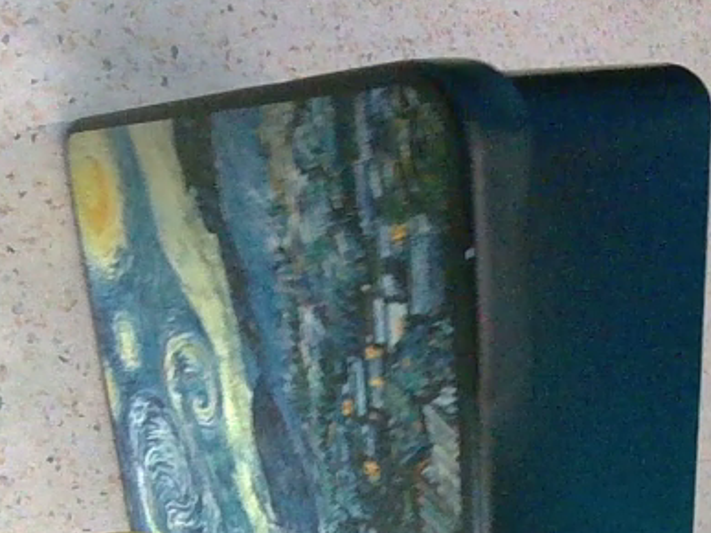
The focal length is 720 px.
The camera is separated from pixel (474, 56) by 0.365 metres.
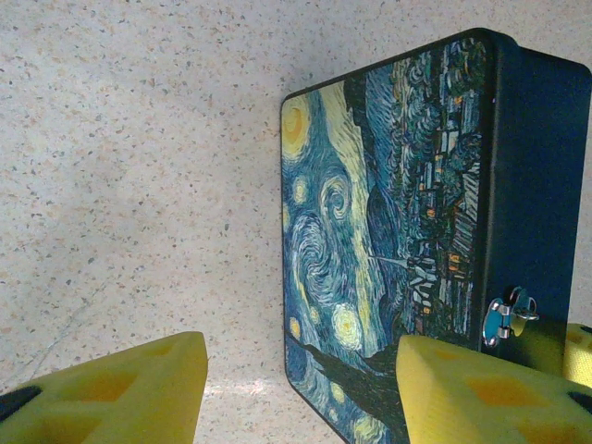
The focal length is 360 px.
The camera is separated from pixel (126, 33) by 0.231 metres.
